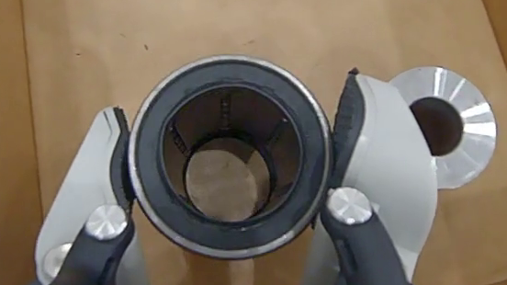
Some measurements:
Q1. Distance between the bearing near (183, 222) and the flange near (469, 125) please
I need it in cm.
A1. 9.1 centimetres

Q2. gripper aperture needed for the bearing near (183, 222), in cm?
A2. 4.8 centimetres

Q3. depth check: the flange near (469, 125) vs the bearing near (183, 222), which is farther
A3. the flange

